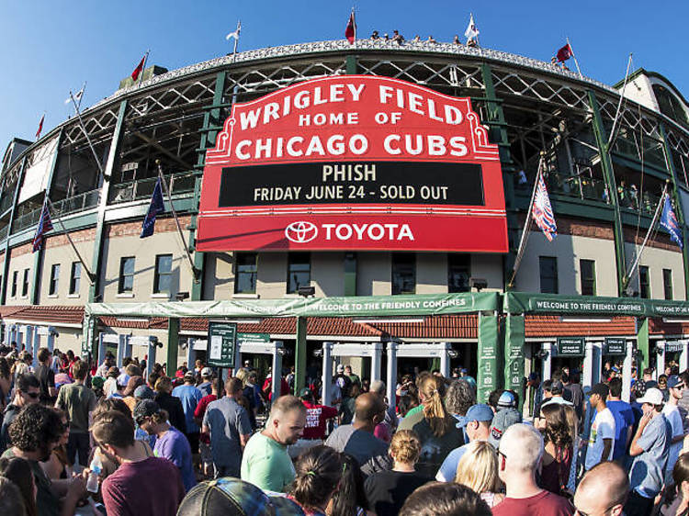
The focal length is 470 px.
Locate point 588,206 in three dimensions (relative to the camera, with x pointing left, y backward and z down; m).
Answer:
(-9.99, -19.31, -2.13)

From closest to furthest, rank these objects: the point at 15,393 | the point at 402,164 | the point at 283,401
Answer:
the point at 283,401, the point at 15,393, the point at 402,164

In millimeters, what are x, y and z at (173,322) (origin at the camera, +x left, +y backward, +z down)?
(5456, -15016, 2062)

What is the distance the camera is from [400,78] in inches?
846

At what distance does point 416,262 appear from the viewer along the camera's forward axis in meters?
17.6

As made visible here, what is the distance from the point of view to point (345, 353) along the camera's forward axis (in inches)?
469

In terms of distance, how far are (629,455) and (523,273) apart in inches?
468

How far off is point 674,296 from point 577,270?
23.6 feet

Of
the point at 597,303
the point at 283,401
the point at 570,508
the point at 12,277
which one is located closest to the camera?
the point at 570,508

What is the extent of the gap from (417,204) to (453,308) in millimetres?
6137

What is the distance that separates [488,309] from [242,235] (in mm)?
9527

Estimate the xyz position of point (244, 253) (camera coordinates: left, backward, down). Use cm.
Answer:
(391, -1848, -16)

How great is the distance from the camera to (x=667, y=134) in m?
25.9

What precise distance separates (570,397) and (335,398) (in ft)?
17.1

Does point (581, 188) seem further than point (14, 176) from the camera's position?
No

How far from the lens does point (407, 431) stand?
3.64m

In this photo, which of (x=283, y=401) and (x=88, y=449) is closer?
(x=283, y=401)

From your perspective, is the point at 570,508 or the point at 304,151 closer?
the point at 570,508

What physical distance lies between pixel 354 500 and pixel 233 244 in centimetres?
1471

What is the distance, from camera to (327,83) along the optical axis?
59.8 feet

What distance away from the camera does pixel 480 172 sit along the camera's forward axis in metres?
16.9

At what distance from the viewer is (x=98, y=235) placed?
20.9 metres

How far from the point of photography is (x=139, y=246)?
2028cm
